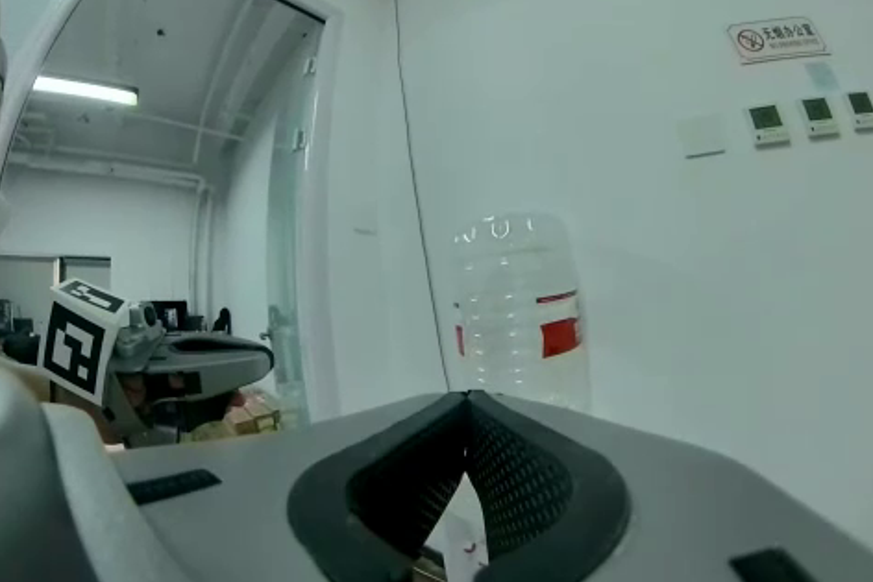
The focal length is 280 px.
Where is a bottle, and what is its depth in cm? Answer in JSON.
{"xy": [518, 307], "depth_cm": 45.2}
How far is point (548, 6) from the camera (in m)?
0.664
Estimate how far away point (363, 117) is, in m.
1.008
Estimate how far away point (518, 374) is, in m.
0.444
